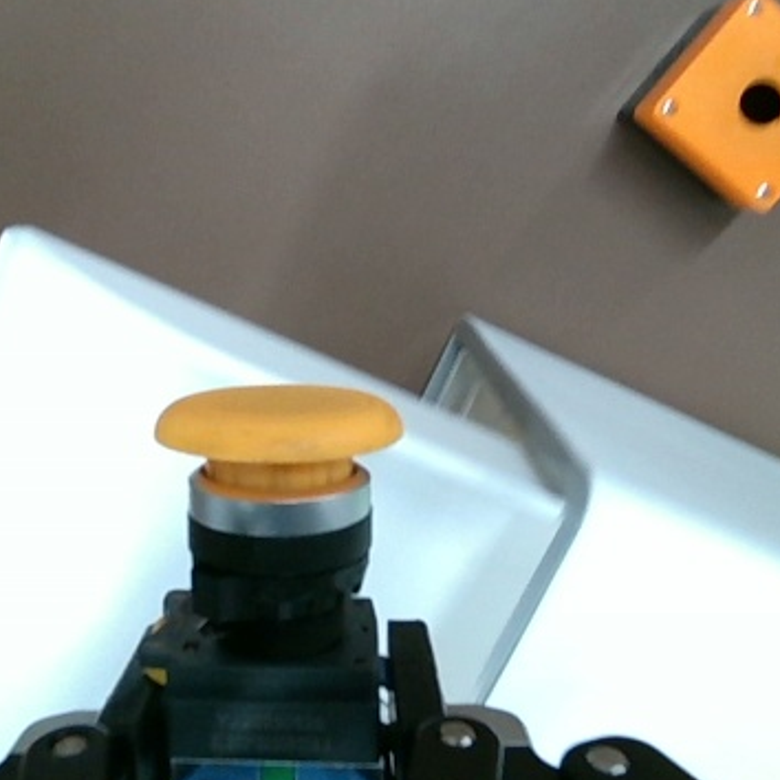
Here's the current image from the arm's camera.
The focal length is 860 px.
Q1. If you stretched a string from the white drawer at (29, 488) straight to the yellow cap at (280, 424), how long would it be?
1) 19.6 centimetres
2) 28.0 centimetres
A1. 1)

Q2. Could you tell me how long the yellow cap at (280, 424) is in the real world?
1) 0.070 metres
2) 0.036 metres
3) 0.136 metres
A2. 2)

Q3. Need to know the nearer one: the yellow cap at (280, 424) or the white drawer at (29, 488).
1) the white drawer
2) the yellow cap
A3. 2)

